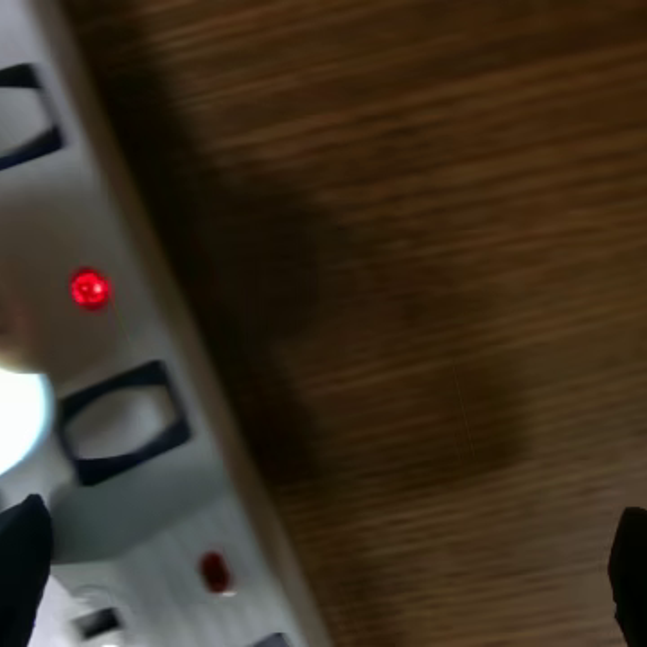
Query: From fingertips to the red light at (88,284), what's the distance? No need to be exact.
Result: 6 cm
